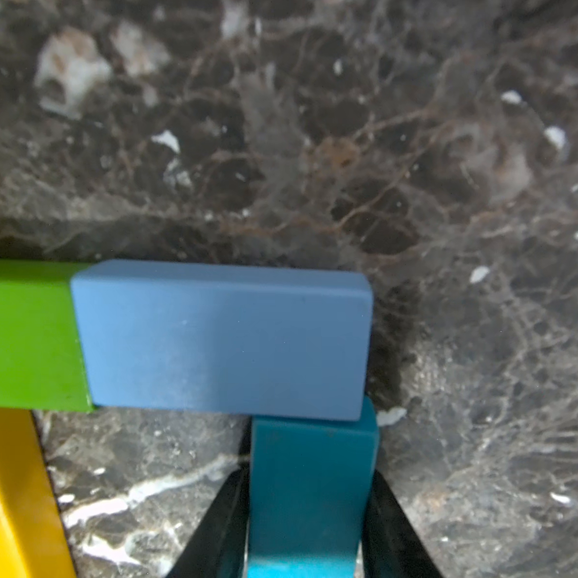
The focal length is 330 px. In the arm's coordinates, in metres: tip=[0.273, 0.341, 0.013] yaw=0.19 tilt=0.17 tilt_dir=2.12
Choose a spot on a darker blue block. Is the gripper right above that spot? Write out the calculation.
Darker blue block: at (308, 490)
Where the gripper would land: (303, 478)
Offset right in the picture ≈ 0.001 m
Offset up in the picture ≈ 0.012 m (measured in the arm's xy plane; from this camera angle, the point appears below the landing spot)
Picture right, in the arm's axes = (cos(yaw), sin(yaw)) = (cos(0.19), sin(0.19)) = (0.982, 0.189)
Picture up, in the arm's axes = (-sin(yaw), cos(yaw)) = (-0.189, 0.982)
Move = offset right × picture right + offset up × picture up = 0.001 × (0.982, 0.189) + 0.012 × (-0.189, 0.982) = (-0.001, 0.012) m
New position = tip + move = (0.273, 0.341) + (-0.001, 0.012) = (0.272, 0.353) m
Length of the move = √((-0.001)² + 0.012²) = 0.012 m
Lined up (within 0.02 m)? 0.012 < 0.02, so yes
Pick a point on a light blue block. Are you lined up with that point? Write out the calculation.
Light blue block: at (223, 342)
Where the gripper would land: (303, 478)
Offset right in the picture ≈ -0.016 m
Offset up in the picture ≈ 0.047 m
Picture right, in the arm's axes = (cos(yaw), sin(yaw)) = (cos(0.19), sin(0.19)) = (0.982, 0.189)
Picture up, in the arm's axes = (-sin(yaw), cos(yaw)) = (-0.189, 0.982)
Move = offset right × picture right + offset up × picture up = -0.016 × (0.982, 0.189) + 0.047 × (-0.189, 0.982) = (-0.025, 0.043) m
New position = tip + move = (0.273, 0.341) + (-0.025, 0.043) = (0.248, 0.384) m
Length of the move = √((-0.025)² + 0.043²) = 0.050 m
Lined up (within 0.02 m)? 0.050 ≥ 0.02, so no
